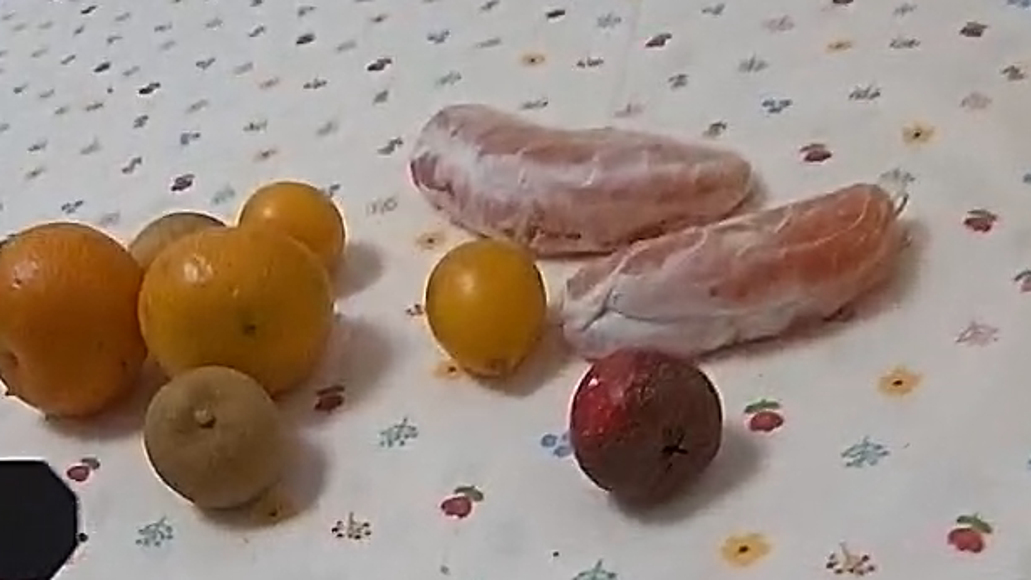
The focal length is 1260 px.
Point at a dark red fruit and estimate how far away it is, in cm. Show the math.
Pixel: (644, 423)
Opposite edges: (640, 504), (650, 353)
Size in pixels = sqrt((650 - 640)^2 + (504 - 353)^2) = 151 px
True size ≈ 2.5 cm
Distance from the camera = focal length * true size / size in pixels = 1260 * 2.5 / 151 = 20.9 cm
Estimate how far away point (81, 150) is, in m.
0.397
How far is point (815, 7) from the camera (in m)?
0.330
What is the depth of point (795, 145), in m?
0.280
